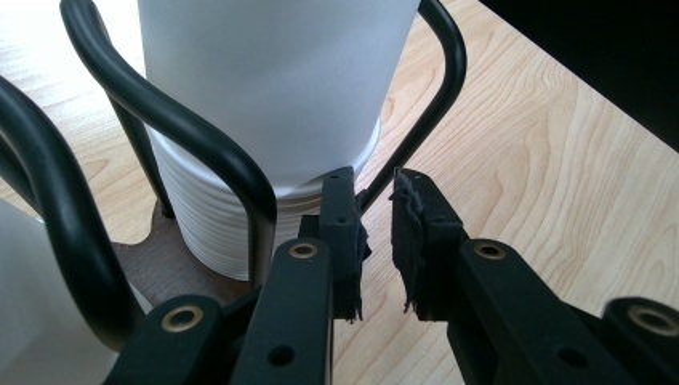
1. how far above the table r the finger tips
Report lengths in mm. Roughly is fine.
90 mm
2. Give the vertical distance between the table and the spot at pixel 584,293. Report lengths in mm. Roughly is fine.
0 mm
